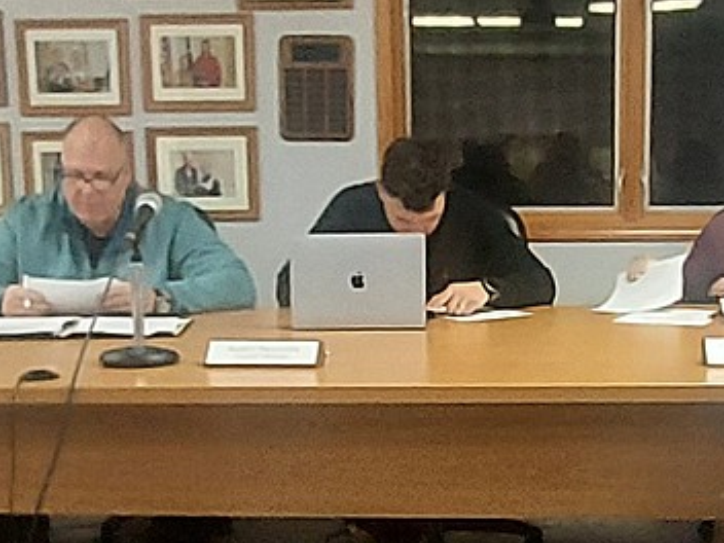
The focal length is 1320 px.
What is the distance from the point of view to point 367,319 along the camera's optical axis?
8.07 feet

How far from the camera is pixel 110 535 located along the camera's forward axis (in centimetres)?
316

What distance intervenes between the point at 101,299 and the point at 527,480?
3.12 feet

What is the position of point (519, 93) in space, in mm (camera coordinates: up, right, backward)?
(547, 492, -4128)

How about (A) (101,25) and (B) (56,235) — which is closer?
(B) (56,235)

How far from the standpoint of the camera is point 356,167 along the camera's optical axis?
4.12 metres

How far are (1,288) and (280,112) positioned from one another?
150cm

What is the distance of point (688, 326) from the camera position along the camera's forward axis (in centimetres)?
246

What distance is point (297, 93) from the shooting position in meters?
4.09

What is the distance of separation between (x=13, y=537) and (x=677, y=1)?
248 cm

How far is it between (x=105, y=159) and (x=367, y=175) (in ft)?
4.83

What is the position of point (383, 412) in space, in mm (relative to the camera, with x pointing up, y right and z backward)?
(-236, 37, -2193)

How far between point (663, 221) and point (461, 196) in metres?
1.25

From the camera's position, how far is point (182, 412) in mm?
2262

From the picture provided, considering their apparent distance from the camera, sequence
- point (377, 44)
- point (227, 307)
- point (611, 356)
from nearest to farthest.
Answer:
point (611, 356), point (227, 307), point (377, 44)

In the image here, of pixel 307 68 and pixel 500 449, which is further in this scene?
pixel 307 68

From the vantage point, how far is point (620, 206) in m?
4.12

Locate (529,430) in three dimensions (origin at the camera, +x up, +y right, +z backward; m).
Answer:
(-0.27, 0.28, -2.17)

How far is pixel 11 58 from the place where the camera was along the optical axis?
4.21 m

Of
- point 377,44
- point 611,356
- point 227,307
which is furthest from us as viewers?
point 377,44

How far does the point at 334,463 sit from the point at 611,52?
224cm

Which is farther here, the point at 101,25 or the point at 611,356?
the point at 101,25

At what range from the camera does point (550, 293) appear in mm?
2901
